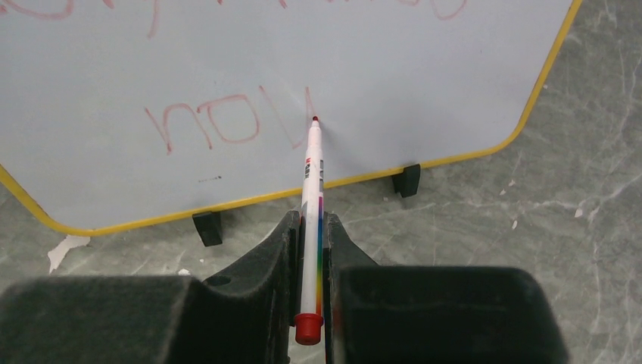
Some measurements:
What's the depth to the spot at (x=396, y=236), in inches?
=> 11 inches
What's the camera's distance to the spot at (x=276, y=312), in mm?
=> 80 millimetres
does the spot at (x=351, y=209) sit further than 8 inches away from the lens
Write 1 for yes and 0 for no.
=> 1
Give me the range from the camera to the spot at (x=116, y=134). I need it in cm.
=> 18 centimetres
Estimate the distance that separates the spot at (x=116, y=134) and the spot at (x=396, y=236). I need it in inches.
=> 9 inches
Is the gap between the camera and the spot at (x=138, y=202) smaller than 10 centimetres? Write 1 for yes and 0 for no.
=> 0
